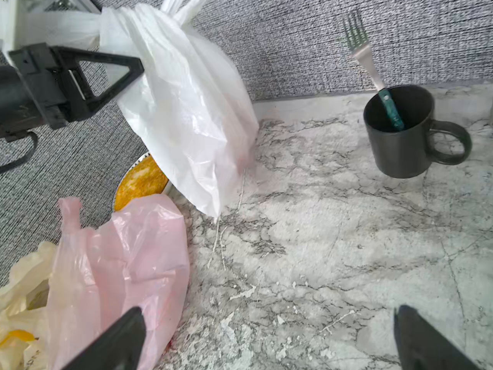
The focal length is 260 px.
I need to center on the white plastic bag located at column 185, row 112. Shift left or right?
Looks like left.
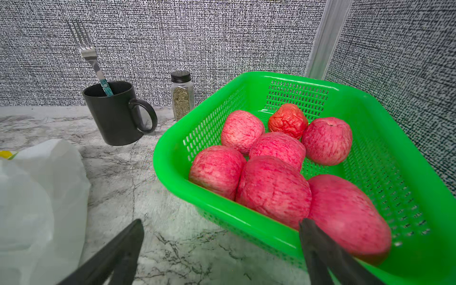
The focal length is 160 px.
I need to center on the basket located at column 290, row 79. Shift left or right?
Looks like right.
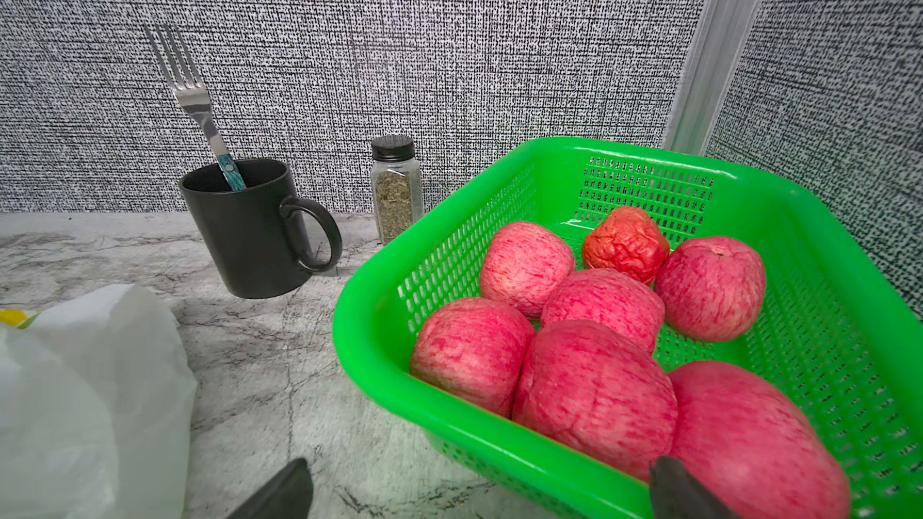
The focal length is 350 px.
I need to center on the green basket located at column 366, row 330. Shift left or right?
Looks like left.
